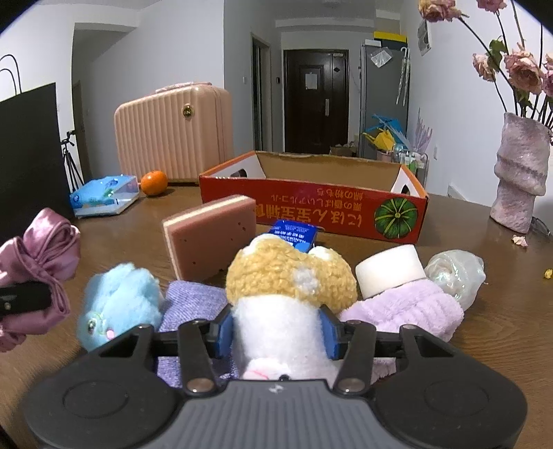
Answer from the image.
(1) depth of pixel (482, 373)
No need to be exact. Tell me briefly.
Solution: Close to 5 centimetres.
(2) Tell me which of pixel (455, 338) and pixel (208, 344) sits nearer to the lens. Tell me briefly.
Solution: Pixel (208, 344) sits closer.
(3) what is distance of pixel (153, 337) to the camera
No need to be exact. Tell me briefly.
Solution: The camera is 8 centimetres from pixel (153, 337).
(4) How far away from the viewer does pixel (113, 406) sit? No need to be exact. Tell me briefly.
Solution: Maybe 4 centimetres.
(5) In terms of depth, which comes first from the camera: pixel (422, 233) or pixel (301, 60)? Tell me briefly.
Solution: Pixel (422, 233) is in front.
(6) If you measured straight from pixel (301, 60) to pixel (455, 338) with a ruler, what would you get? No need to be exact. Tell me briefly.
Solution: I get 494 centimetres.
